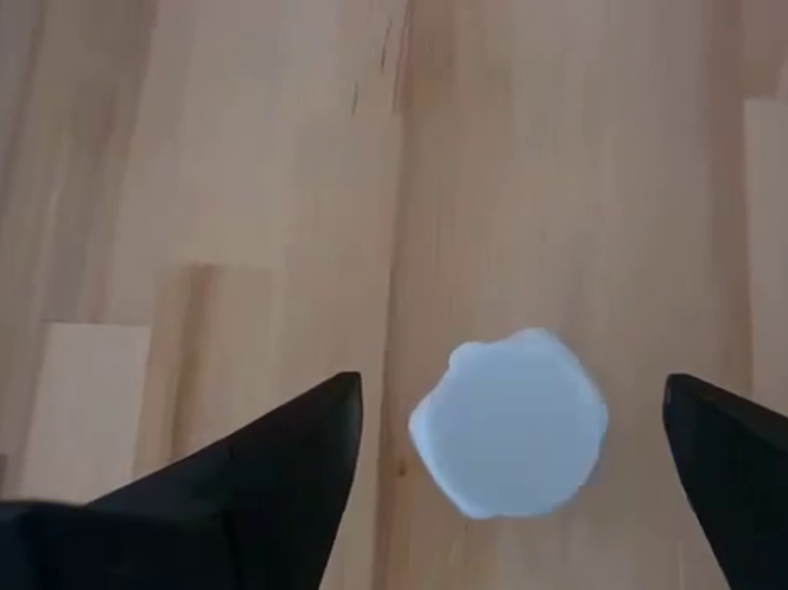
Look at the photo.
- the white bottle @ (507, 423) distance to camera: 12.3 centimetres
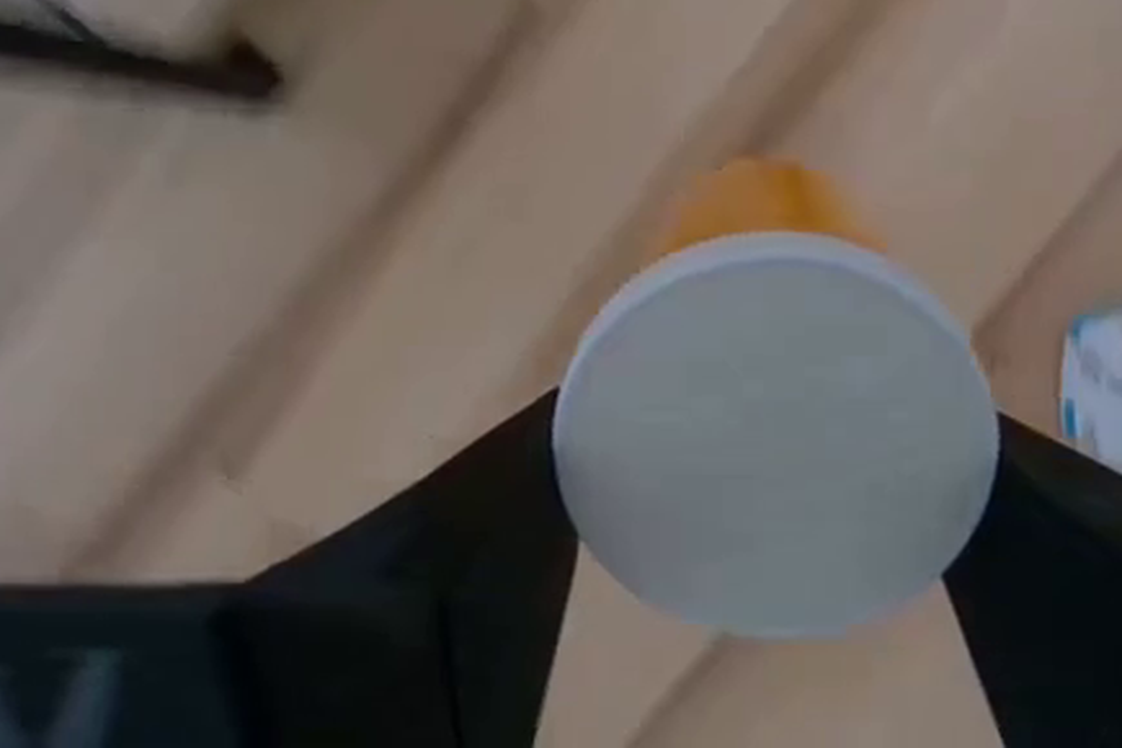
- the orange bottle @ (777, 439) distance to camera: 8.3 centimetres
